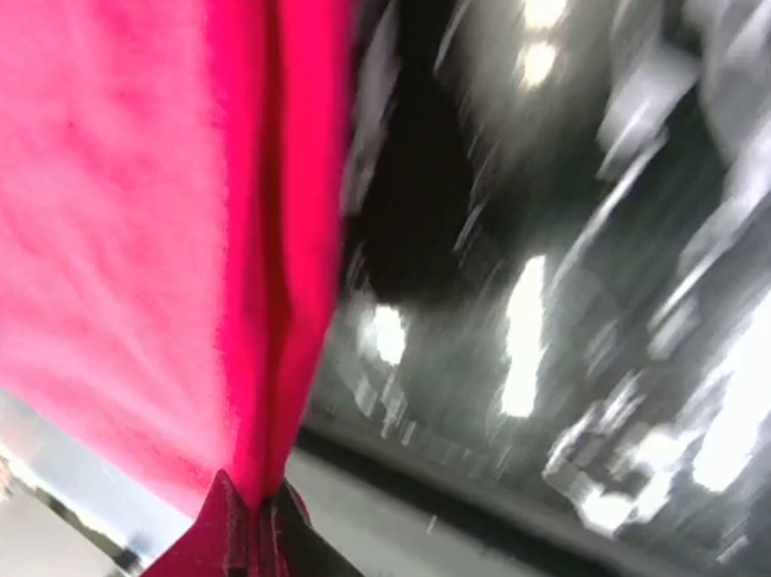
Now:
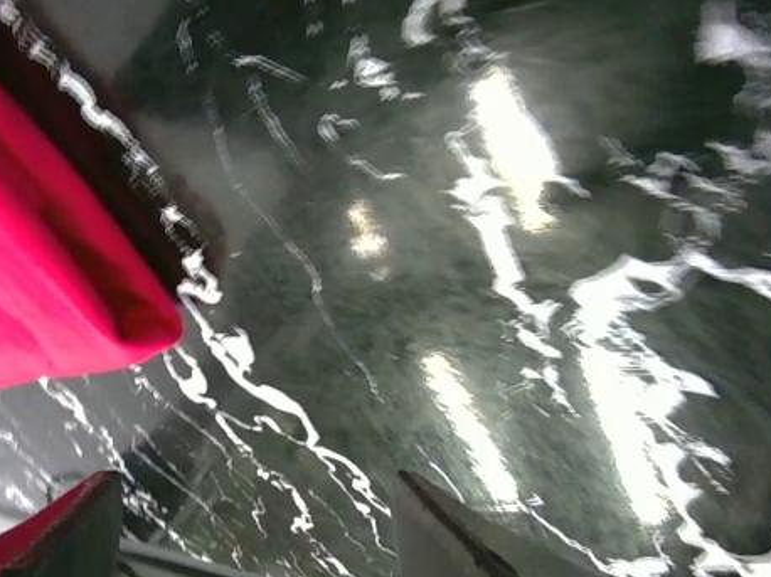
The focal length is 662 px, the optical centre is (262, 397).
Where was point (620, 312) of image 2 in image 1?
out of view
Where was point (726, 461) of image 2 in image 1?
out of view
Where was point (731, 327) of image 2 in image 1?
out of view
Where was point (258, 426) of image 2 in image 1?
out of view
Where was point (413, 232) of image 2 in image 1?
out of view
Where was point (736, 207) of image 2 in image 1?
out of view
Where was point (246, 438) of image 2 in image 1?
out of view
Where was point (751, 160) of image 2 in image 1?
out of view
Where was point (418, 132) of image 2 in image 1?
out of view
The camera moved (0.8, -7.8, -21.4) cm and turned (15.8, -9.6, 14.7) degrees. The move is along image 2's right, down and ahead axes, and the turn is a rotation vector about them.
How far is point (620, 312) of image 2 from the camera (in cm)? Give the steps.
Match in image 1: out of view, so can't triangulate
Depth by eye ≈ 15.5 cm
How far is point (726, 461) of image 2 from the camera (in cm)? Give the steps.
Match in image 1: out of view, so can't triangulate
Depth by eye ≈ 17.2 cm
